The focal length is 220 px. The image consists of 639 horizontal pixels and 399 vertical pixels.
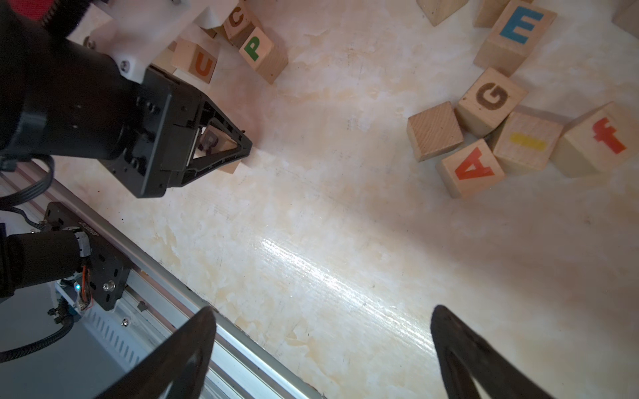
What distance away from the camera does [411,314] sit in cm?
18.8

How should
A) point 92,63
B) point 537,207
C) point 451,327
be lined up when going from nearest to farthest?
point 451,327, point 92,63, point 537,207

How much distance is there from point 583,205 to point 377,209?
0.140 metres

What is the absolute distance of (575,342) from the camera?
0.154 metres

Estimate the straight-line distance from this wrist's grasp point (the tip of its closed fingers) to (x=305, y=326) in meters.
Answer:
0.141

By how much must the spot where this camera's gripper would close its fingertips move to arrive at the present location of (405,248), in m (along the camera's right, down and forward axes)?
(0.073, -0.007, 0.097)

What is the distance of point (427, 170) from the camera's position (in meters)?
0.189

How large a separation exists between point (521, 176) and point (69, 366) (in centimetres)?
58.8

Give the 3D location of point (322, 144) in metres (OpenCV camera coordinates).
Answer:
(0.003, -0.046, 0.221)

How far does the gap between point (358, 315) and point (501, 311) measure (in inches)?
4.29

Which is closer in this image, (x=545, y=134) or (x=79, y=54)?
(x=79, y=54)

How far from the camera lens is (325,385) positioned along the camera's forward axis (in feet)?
0.682

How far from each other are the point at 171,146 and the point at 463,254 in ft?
0.717

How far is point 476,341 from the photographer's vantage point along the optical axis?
0.070 m

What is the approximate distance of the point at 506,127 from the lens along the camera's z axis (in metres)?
0.149

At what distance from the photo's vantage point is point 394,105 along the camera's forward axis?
20.1cm

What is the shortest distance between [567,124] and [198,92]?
0.811 ft

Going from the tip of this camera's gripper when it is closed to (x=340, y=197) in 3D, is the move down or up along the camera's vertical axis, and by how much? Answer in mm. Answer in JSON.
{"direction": "up", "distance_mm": 48}

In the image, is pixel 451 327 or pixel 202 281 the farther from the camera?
pixel 202 281

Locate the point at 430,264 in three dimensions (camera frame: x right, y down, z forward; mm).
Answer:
(92, 55, 185)

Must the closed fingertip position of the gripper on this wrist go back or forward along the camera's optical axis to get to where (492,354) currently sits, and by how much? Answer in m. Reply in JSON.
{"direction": "back", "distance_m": 0.030}

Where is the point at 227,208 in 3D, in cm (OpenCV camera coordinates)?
(-10.4, 1.5, 25.3)

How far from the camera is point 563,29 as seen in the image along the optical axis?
0.541 ft

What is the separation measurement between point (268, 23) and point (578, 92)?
281 mm

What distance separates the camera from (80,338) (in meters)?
0.319

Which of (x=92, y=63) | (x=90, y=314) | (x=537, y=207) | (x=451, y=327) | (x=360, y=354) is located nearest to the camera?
(x=451, y=327)

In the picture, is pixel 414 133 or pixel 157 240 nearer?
pixel 414 133
